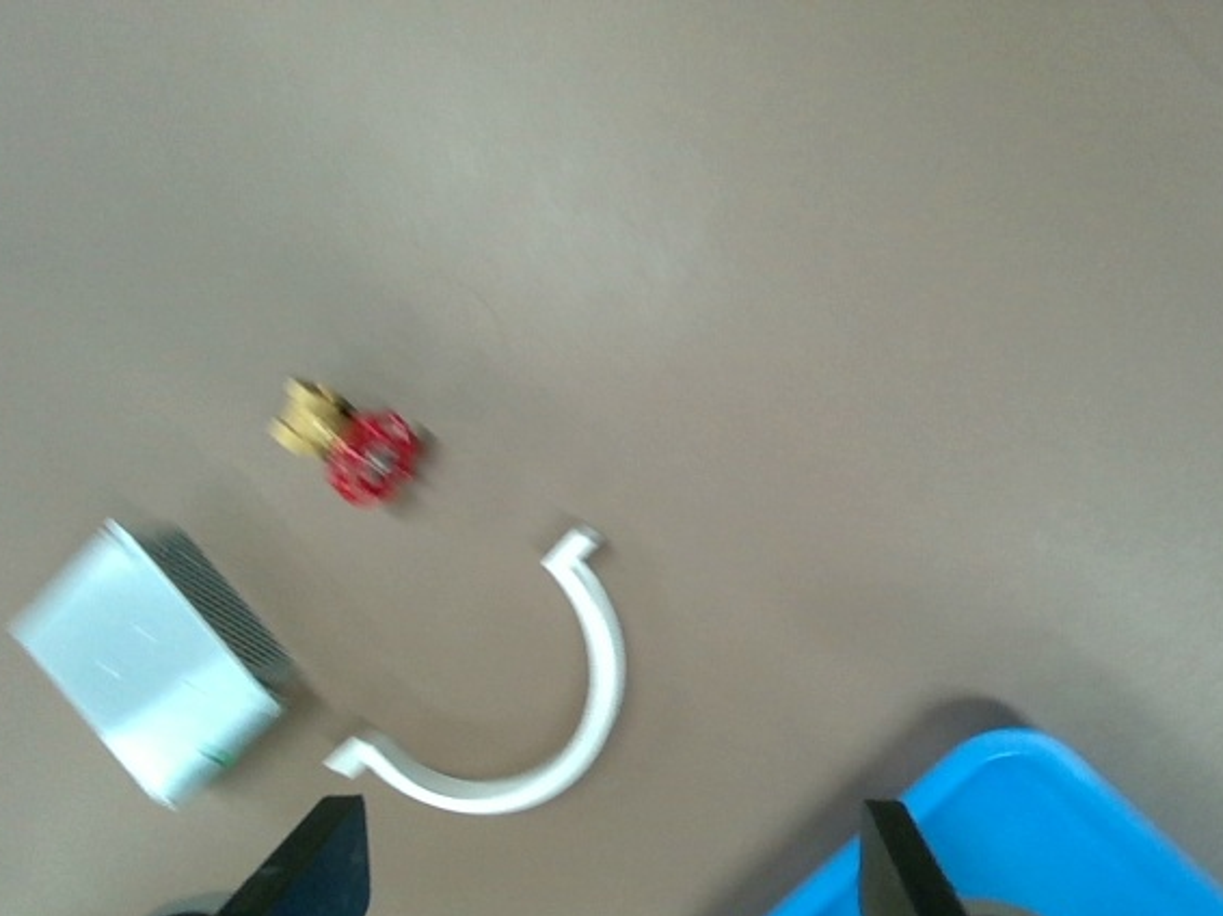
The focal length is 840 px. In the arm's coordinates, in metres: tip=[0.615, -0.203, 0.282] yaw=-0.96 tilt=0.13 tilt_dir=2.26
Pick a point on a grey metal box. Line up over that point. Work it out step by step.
Grey metal box: pixel (148, 688)
Where the gripper would land: (716, 592)
Offset right in the image ~ -0.311 m
Offset up in the image ~ -0.050 m
Image right, in the arm's axes = (cos(yaw), sin(yaw)) = (cos(-0.96), sin(-0.96)) = (0.574, -0.819)
Image up, in the arm's axes = (-sin(yaw), cos(yaw)) = (0.819, 0.574)
Move = offset right * image right + offset up * image up = -0.311 * (0.574, -0.819) + (-0.050) * (0.819, 0.574) = (-0.219, 0.226) m
New position = tip + move = (0.615, -0.203) + (-0.219, 0.226) = (0.396, 0.023) m
Length of the move = sqrt((-0.219)**2 + 0.226**2) = 0.315 m
Lined up already (within 0.02 m)? 0.315 >= 0.02, so no
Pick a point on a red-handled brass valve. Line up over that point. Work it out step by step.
Red-handled brass valve: pixel (353, 448)
Where the gripper would land: (716, 592)
Offset right in the image ~ -0.175 m
Offset up in the image ~ 0.079 m
Image right, in the arm's axes = (cos(yaw), sin(yaw)) = (cos(-0.96), sin(-0.96)) = (0.574, -0.819)
Image up, in the arm's axes = (-sin(yaw), cos(yaw)) = (0.819, 0.574)
Move = offset right * image right + offset up * image up = -0.175 * (0.574, -0.819) + 0.079 * (0.819, 0.574) = (-0.036, 0.189) m
New position = tip + move = (0.615, -0.203) + (-0.036, 0.189) = (0.579, -0.014) m
Length of the move = sqrt((-0.036)**2 + 0.189**2) = 0.192 m
Lined up already (within 0.02 m)? 0.192 >= 0.02, so no
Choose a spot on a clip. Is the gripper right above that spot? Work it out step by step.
Clip: pixel (588, 735)
Where the gripper would land: (716, 592)
Offset right in the image ~ -0.065 m
Offset up in the image ~ -0.073 m
Image right, in the arm's axes = (cos(yaw), sin(yaw)) = (cos(-0.96), sin(-0.96)) = (0.574, -0.819)
Image up, in the arm's axes = (-sin(yaw), cos(yaw)) = (0.819, 0.574)
Move = offset right * image right + offset up * image up = -0.065 * (0.574, -0.819) + (-0.073) * (0.819, 0.574) = (-0.097, 0.011) m
New position = tip + move = (0.615, -0.203) + (-0.097, 0.011) = (0.518, -0.192) m
Length of the move = sqrt((-0.097)**2 + 0.011**2) = 0.098 m
Lined up (within 0.02 m)? 0.098 >= 0.02, so no
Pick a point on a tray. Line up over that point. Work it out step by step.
Tray: pixel (1027, 865)
Where the gripper would land: (716, 592)
Offset right in the image ~ 0.163 m
Offset up in the image ~ -0.145 m
Image right, in the arm's axes = (cos(yaw), sin(yaw)) = (cos(-0.96), sin(-0.96)) = (0.574, -0.819)
Image up, in the arm's axes = (-sin(yaw), cos(yaw)) = (0.819, 0.574)
Move = offset right * image right + offset up * image up = 0.163 * (0.574, -0.819) + (-0.145) * (0.819, 0.574) = (-0.025, -0.217) m
New position = tip + move = (0.615, -0.203) + (-0.025, -0.217) = (0.590, -0.420) m
Length of the move = sqrt((-0.025)**2 + (-0.217)**2) = 0.218 m
Lined up already (within 0.02 m)? 0.218 >= 0.02, so no
